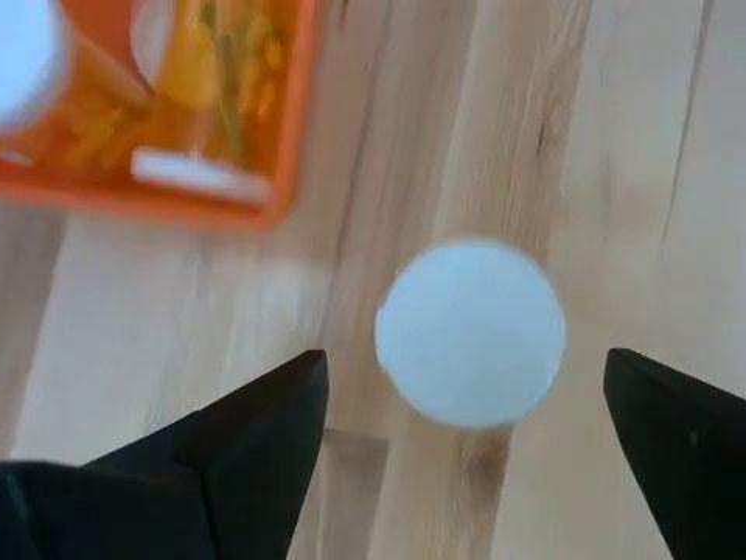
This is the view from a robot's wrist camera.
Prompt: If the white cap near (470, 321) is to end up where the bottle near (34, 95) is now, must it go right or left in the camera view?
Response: left

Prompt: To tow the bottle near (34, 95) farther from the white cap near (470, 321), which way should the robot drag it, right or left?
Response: left

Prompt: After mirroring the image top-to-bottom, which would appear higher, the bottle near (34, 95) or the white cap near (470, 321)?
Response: the white cap

